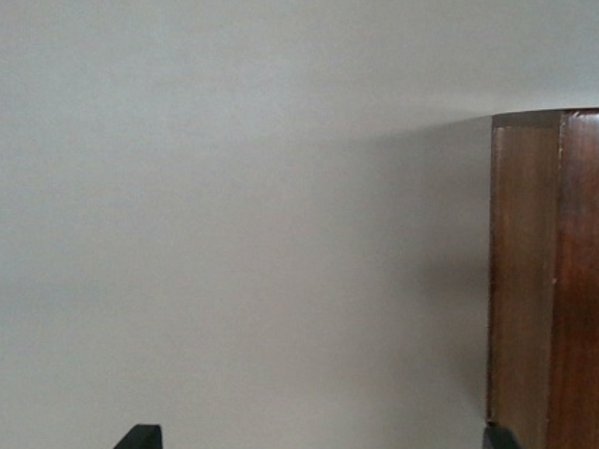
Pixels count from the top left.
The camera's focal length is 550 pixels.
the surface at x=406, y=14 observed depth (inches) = 21.1
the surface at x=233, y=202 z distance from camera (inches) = 23.4
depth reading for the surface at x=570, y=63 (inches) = 20.5
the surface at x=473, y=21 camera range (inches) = 20.8
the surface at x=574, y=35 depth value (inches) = 20.3
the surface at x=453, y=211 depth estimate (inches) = 22.1
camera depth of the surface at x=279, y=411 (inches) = 24.9
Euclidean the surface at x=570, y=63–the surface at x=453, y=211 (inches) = 7.3
